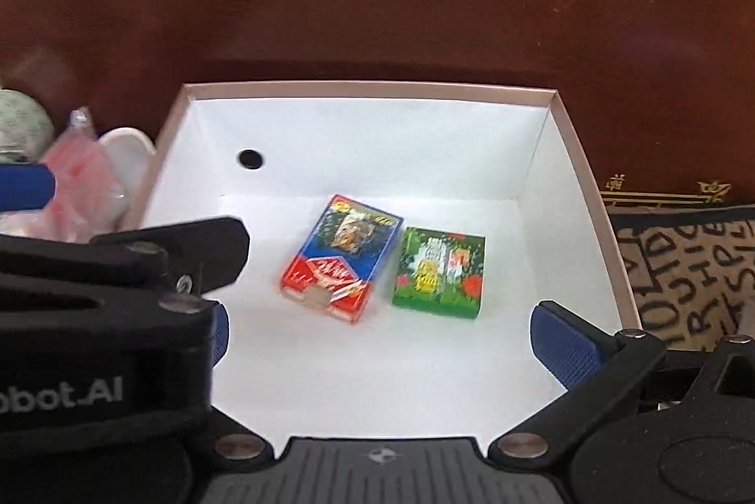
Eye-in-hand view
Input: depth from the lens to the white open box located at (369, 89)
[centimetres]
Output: Approximately 32.0 centimetres.
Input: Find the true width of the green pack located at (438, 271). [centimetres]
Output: Just about 6.0 centimetres.
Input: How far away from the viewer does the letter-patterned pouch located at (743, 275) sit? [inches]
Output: 13.7 inches from the camera.
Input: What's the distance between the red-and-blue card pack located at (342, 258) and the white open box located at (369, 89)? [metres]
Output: My estimate is 0.120 metres.
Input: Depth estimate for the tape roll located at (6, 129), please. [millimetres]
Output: It's 302 millimetres away.
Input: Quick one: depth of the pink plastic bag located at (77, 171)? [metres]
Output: Close to 0.306 metres.
